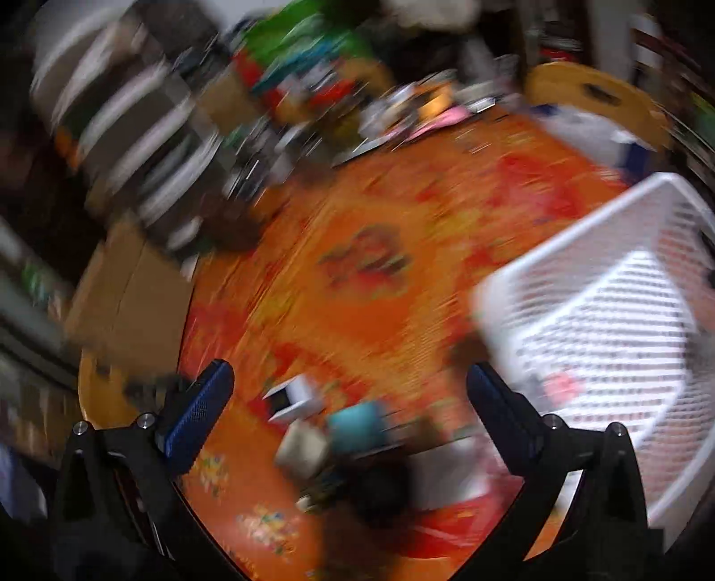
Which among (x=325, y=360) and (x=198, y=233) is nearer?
(x=325, y=360)

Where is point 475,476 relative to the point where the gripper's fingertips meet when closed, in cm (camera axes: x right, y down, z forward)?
(11.1, 13.7, 5.0)

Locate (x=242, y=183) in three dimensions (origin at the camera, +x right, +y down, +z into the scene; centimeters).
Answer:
(-22.3, -20.5, 51.3)

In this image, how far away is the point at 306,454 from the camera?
0.812 ft

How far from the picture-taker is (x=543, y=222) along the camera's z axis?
0.322 meters

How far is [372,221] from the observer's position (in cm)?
43.6

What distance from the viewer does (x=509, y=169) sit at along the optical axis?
396 mm

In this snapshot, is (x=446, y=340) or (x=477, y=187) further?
(x=477, y=187)

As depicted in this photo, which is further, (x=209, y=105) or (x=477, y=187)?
(x=209, y=105)

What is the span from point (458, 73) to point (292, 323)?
746 millimetres

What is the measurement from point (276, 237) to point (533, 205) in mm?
452

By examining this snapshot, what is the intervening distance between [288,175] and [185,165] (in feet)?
0.817

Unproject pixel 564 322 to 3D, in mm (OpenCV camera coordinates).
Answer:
(212, 39, 211)

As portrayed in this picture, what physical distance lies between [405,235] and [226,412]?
37.4 cm

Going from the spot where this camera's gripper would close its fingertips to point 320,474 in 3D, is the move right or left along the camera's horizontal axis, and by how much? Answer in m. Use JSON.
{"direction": "left", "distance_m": 0.031}

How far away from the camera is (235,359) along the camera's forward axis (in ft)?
1.275

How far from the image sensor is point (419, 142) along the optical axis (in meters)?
0.517

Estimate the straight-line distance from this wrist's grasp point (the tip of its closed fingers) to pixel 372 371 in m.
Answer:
0.192

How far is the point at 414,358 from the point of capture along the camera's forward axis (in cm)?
29.9

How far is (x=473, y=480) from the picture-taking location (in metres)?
0.178

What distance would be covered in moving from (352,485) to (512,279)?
229mm

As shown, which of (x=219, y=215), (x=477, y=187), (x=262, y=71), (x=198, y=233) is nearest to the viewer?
(x=477, y=187)

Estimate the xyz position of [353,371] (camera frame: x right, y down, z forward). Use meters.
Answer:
(0.004, 0.105, 0.316)

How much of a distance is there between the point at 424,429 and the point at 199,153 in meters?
0.645

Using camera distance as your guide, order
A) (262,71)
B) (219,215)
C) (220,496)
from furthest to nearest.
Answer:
(262,71) → (219,215) → (220,496)

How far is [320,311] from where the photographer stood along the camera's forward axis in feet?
1.245

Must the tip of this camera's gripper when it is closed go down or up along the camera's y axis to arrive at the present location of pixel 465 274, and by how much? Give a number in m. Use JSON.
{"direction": "up", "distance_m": 0.045}
